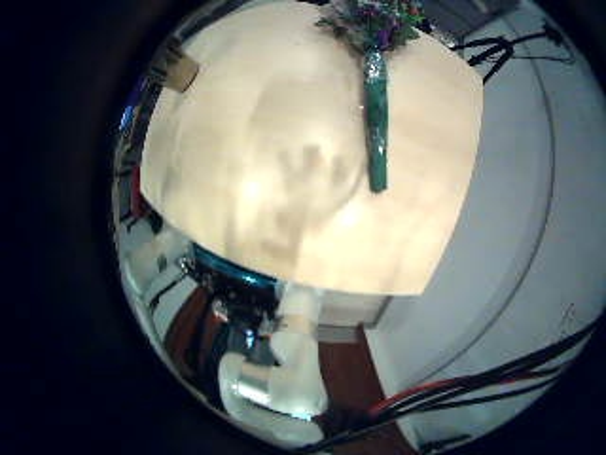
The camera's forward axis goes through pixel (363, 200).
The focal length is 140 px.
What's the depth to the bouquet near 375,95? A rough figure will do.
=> 20cm
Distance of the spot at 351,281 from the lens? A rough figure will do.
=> 31cm
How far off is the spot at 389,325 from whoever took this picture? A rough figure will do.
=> 99cm
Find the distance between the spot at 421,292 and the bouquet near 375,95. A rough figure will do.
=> 52cm
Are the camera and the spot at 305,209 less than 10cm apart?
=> no
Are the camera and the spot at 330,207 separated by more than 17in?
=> no
